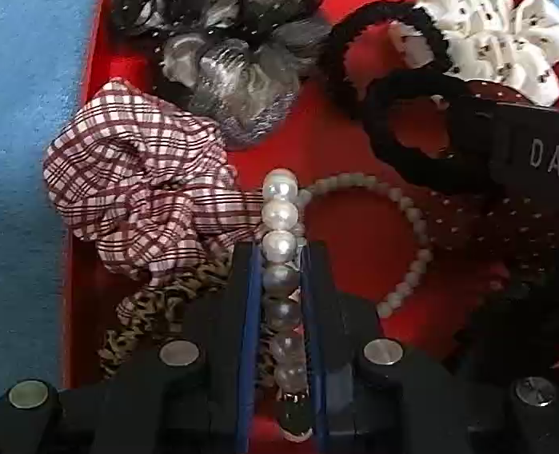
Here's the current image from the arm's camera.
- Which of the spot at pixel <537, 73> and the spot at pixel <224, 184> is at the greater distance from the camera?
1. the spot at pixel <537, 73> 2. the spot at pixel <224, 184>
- 1. the spot at pixel <537, 73>
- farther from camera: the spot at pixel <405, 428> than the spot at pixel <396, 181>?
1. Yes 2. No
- 2. No
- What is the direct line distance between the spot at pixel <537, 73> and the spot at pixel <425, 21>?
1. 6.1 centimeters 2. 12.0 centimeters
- 1. 6.1 centimeters
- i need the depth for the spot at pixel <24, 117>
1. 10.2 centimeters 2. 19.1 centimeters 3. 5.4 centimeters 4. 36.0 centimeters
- 2. 19.1 centimeters
